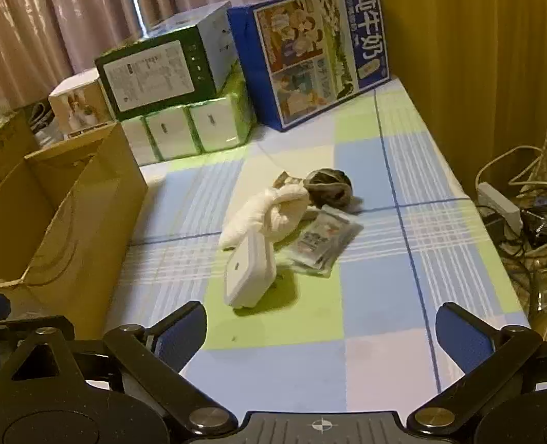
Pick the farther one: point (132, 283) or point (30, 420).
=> point (132, 283)
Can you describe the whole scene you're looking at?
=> I'm looking at a table covered with a checked cloth, with a small group of items in the middle, including a pale twisted cloth-like object, a clear or silvery packet and a white rounded block-shaped object. Boxes and green-and-white packs stand at the back, an open cardboard box is on the left, and cables are on the right. Dark gripper parts with blue-grey pads show along the bottom edge.
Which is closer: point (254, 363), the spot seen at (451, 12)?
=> point (254, 363)
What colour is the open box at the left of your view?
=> The open box on the left is brown.
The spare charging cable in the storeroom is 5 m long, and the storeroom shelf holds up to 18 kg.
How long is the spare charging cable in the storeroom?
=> The spare charging cable is 5 m long.
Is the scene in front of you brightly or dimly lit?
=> Brightly lit.
